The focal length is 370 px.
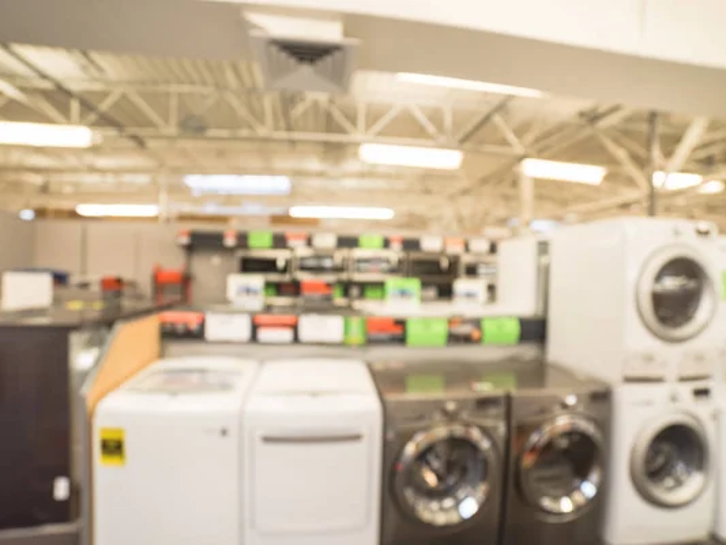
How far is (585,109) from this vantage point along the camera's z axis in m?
4.92

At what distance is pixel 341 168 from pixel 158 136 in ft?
11.2

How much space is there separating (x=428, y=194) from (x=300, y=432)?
8301mm

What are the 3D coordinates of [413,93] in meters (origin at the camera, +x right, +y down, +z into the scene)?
(0.65, -2.29, 4.73)

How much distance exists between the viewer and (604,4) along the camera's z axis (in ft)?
5.92

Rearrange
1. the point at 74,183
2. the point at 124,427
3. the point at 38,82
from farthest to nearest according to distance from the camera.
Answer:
the point at 74,183 → the point at 38,82 → the point at 124,427

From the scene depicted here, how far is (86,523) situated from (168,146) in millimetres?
6732

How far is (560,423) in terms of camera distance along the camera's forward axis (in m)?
1.89

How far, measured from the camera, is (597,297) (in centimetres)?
214

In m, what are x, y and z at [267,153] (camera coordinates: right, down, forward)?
(-1.83, -2.29, 7.11)

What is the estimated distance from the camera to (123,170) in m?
7.84

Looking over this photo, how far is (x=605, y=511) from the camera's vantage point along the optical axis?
2.04 metres

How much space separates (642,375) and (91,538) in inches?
112

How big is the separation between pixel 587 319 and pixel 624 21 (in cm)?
158

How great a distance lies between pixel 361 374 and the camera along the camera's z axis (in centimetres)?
213

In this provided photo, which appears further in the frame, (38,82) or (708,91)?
(38,82)

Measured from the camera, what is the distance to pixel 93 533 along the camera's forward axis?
168 cm

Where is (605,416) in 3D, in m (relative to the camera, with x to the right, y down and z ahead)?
(1.31, 0.77, 1.98)

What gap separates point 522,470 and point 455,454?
327 millimetres

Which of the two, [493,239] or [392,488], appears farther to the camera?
[493,239]

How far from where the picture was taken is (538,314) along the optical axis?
8.65 feet

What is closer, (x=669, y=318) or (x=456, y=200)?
(x=669, y=318)

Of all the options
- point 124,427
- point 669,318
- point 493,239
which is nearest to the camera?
point 124,427
